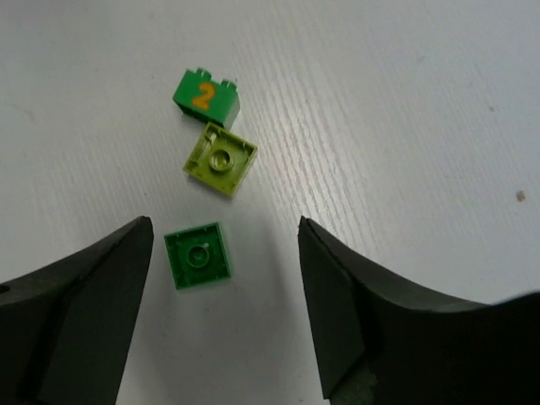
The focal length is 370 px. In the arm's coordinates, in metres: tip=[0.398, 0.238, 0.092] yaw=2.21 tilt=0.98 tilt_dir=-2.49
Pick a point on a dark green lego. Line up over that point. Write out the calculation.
Dark green lego: pixel (198, 255)
Spot straight below the gripper: (233, 223)
Gap right in the image ≈ -0.020 m
Gap up in the image ≈ -0.018 m
Image right, in the arm's axes = (cos(yaw), sin(yaw)) = (cos(2.21), sin(2.21)) = (-0.597, 0.803)
Image up, in the arm's axes = (-sin(yaw), cos(yaw)) = (-0.803, -0.597)
Move = gap right · image right + gap up · image up = -0.020 · (-0.597, 0.803) + (-0.018) · (-0.803, -0.597) = (0.026, -0.005) m
New position = tip + move = (0.398, 0.238) + (0.026, -0.005) = (0.424, 0.233) m
Length of the move = √(0.026² + (-0.005)²) = 0.026 m
Already lined up (within 0.02 m)? 0.026 ≥ 0.02, so no
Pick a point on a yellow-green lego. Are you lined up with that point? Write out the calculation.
Yellow-green lego: pixel (219, 157)
Spot straight below the gripper: (233, 223)
Gap right in the image ≈ -0.008 m
Gap up in the image ≈ 0.040 m
Image right, in the arm's axes = (cos(yaw), sin(yaw)) = (cos(2.21), sin(2.21)) = (-0.597, 0.803)
Image up, in the arm's axes = (-sin(yaw), cos(yaw)) = (-0.803, -0.597)
Move = gap right · image right + gap up · image up = -0.008 · (-0.597, 0.803) + 0.040 · (-0.803, -0.597) = (-0.027, -0.030) m
New position = tip + move = (0.398, 0.238) + (-0.027, -0.030) = (0.371, 0.208) m
Length of the move = √((-0.027)² + (-0.030)²) = 0.040 m
Lined up (within 0.02 m)? 0.040 ≥ 0.02, so no
